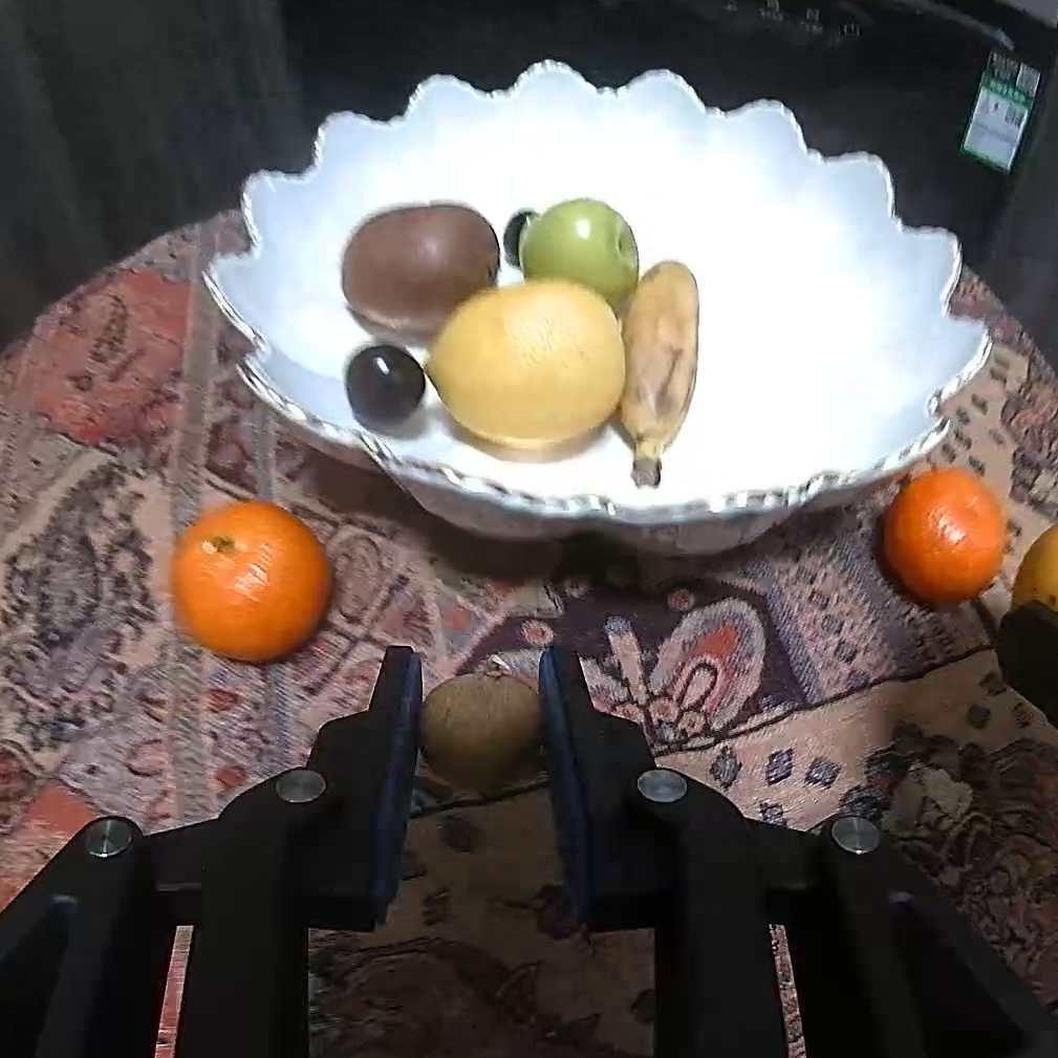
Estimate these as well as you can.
If the orange seen at (x=251, y=573) and the lemon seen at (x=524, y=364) got mixed up and traded places, where would the orange seen at (x=251, y=573) sit relative to the lemon afterward, left or right?
A. right B. left
Answer: A
Claim one: the orange seen at (x=251, y=573) sits left of the lemon. Claim two: the orange seen at (x=251, y=573) sits right of the lemon. Which claim is false, the second claim or the first claim?
A. the second claim B. the first claim
Answer: A
Should the photographer's focus distance for the orange seen at (x=251, y=573) be set farther or nearer compared with that for the small brownish fruit seen at (x=483, y=729)?
A. nearer B. farther
Answer: B
